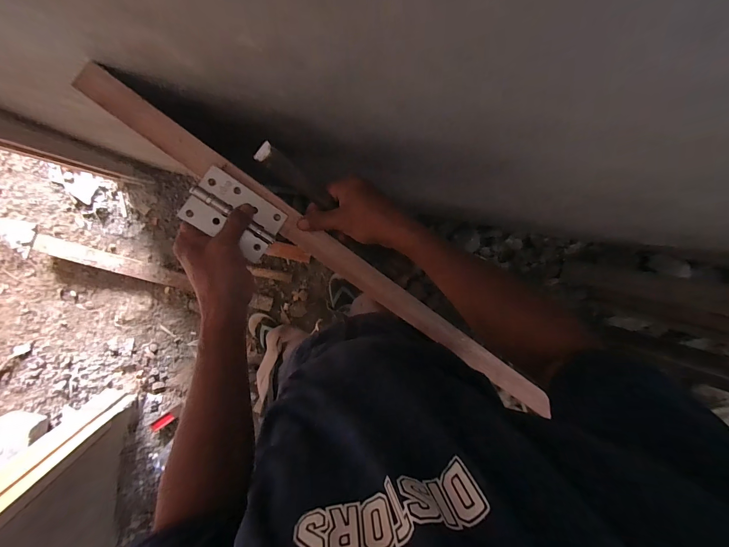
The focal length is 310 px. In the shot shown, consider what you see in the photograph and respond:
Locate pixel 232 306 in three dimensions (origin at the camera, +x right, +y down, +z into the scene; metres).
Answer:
(-0.148, 0.037, 0.352)

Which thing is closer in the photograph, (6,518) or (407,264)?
(407,264)

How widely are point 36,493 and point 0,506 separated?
0.090 m

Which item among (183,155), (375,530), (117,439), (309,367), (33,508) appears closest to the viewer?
(375,530)

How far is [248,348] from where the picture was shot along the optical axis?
128.0cm

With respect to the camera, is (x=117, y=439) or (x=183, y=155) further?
(x=117, y=439)

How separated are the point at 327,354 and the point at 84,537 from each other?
1.205m

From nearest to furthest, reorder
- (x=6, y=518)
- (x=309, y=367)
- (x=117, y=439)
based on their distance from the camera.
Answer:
(x=309, y=367) < (x=6, y=518) < (x=117, y=439)

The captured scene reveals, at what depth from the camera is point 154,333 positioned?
1.240 metres

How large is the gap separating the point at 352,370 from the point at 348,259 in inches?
5.81

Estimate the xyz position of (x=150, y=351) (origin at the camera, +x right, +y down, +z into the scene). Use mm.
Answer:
(-840, 307, 1236)

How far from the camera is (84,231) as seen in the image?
115.0 centimetres

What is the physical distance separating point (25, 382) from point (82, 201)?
2.328 feet

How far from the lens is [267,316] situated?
50.80 inches

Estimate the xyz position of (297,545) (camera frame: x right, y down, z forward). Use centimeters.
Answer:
(-4.3, 17.7, 20.5)

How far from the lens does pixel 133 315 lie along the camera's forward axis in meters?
1.202

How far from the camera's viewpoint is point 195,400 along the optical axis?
328 millimetres

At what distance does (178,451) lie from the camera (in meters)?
0.312

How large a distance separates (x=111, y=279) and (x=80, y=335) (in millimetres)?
257

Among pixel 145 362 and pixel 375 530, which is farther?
pixel 145 362

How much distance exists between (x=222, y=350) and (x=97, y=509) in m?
1.218

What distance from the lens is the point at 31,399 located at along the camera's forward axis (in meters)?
1.169

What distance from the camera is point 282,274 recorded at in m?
1.273
